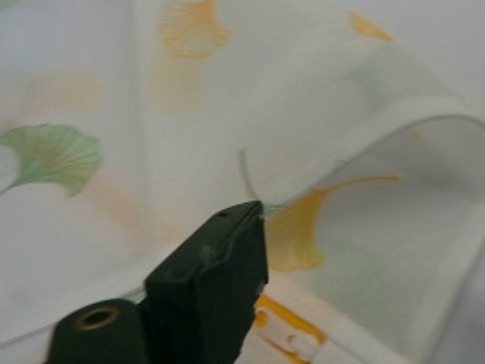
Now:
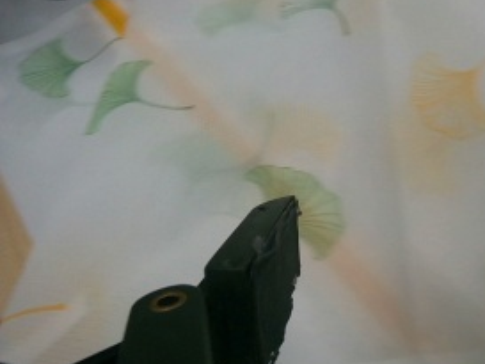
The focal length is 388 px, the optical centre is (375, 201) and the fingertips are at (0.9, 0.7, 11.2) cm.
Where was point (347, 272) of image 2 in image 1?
[102, 200]
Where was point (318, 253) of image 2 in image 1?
[73, 190]
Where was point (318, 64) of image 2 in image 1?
[81, 30]
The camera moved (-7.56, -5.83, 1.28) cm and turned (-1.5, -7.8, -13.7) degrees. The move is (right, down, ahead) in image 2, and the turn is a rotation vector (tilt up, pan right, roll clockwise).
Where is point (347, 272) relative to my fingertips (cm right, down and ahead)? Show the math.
Same point in image 1: (102, 200)
Lens distortion: small
With the camera's turn undone = (102, 200) rotated by (1.5, 7.8, 13.7) degrees = (182, 137)
Parallax in x = 182 − 347 = -165 px
Pixels from centre = 182 − 375 = -193 px
Depth = (focal length × move right − pixels from centre × move ahead) / parallax = (388 × (-7.56) − (-193) × 1.28) / (-165) = (-2933.28 − (-247.04)) / (-165) = -2686.24 / (-165) = 16.3 cm
Right of the camera = (x − centre x) × depth / focal length = (347 − 375) × 16.3 / 388 = -1.2 cm
Down from the camera = (y − centre y) × depth / focal length = (272 − 201) × 16.3 / 388 = 3.0 cm
Offset = (right, down, depth) − fingertips = (-1.2, 3.0, 16.3) − (0.9, 0.7, 11.2) = (-2.1, 2.3, 5.1) cm
If I closed now, would that point be between the fingertips? no
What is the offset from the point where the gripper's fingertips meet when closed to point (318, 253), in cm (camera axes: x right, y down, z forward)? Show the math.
Same point in image 1: (73, 190)
Lens distortion: small
With the camera's turn undone = (73, 190) rotated by (1.5, 7.8, 13.7) degrees = (160, 122)
Parallax in x = 160 − 318 = -158 px
Pixels from centre = 160 − 375 = -215 px
Depth = (focal length × move right − pixels from centre × move ahead) / parallax = (388 × (-7.56) − (-215) × 1.28) / (-158) = (-2933.28 − (-275.2)) / (-158) = -2658.08 / (-158) = 16.8 cm
Right of the camera = (x − centre x) × depth / focal length = (318 − 375) × 16.8 / 388 = -2.5 cm
Down from the camera = (y − centre y) × depth / focal length = (253 − 201) × 16.8 / 388 = 2.3 cm
Offset = (right, down, depth) − fingertips = (-2.5, 2.3, 16.8) − (0.9, 0.7, 11.2) = (-3.4, 1.6, 5.6) cm
If I closed now, would that point be between the fingertips? no
